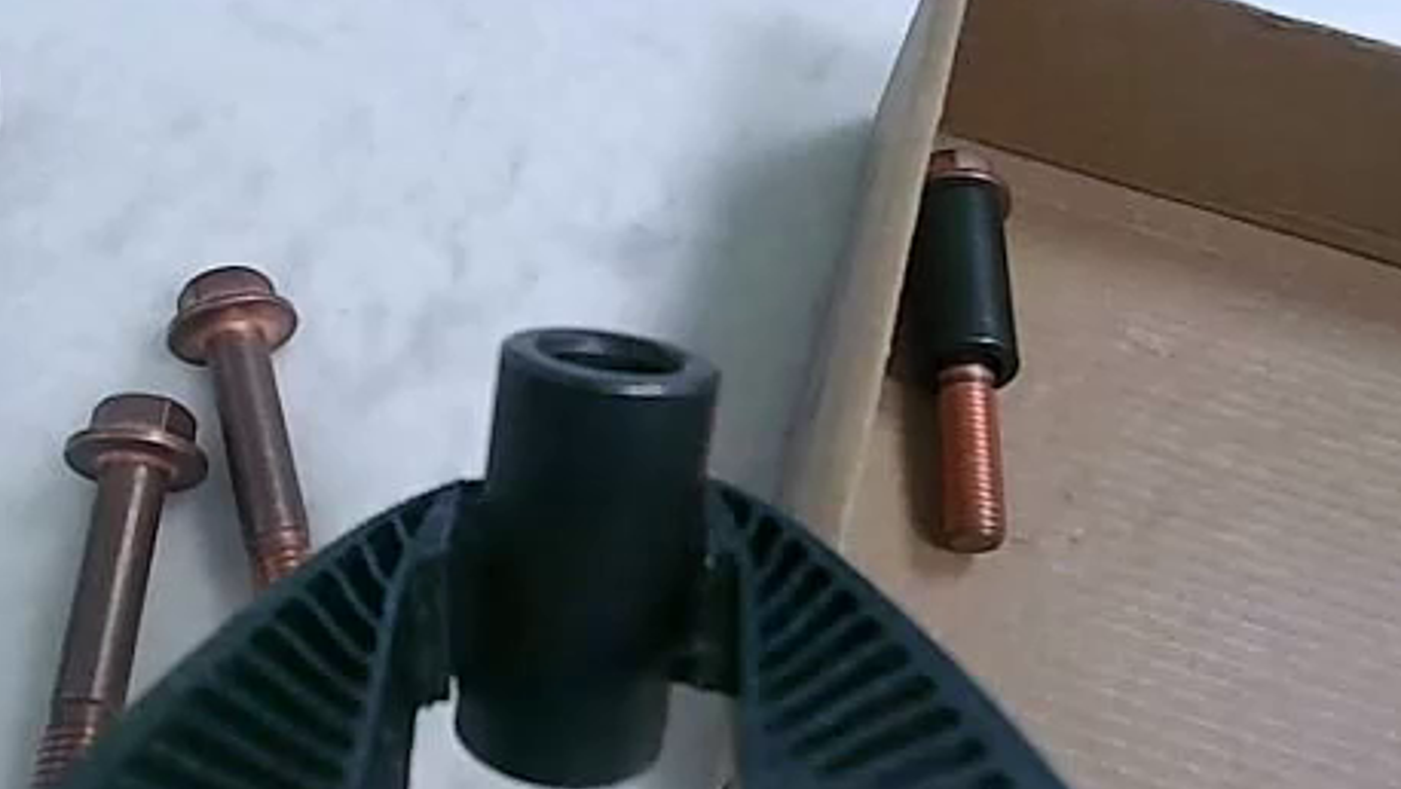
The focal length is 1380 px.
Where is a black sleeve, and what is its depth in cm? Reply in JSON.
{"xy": [594, 463], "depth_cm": 11.8}
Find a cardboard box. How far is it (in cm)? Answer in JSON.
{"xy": [1225, 154], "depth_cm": 26.0}
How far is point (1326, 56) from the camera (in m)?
0.24
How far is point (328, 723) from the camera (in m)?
0.10
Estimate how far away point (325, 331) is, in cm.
24.0
